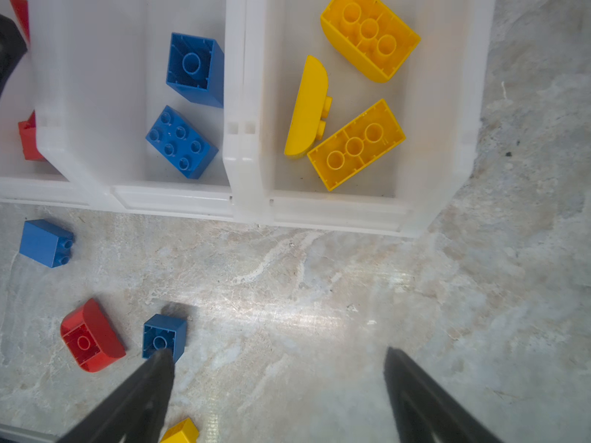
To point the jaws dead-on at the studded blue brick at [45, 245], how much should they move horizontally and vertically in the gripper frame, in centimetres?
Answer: 23.0 centimetres to the left and 3.7 centimetres down
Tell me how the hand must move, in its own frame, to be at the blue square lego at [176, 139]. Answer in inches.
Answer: 3.6 inches to the left, 2.1 inches up and 5.7 inches forward
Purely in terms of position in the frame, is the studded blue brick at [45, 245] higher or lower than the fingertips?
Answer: higher
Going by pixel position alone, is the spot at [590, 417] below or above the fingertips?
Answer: below
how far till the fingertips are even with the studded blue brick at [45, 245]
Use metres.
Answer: 0.137 metres
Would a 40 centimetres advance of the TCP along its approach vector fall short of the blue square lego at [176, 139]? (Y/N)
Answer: N
